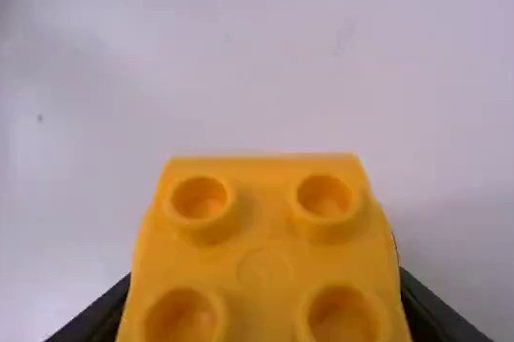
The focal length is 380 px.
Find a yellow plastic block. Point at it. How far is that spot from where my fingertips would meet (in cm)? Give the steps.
Where the fingertips would meet: at (270, 289), depth ≈ 9.5 cm
Yellow plastic block: at (266, 262), depth ≈ 6.5 cm
Forward = object depth - fingertip depth = 6.5 - 9.5 = -3.0 cm
Right of the fingertips ≈ -0.1 cm
Down from the fingertips ≈ -1.6 cm
Total distance = sqrt(forward^2 + right^2 + down^2) = sqrt((-3.0)^2 + (-0.1)^2 + (-1.6)^2) = 3.4 cm
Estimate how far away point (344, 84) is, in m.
0.156
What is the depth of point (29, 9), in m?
0.324
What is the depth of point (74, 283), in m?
0.168
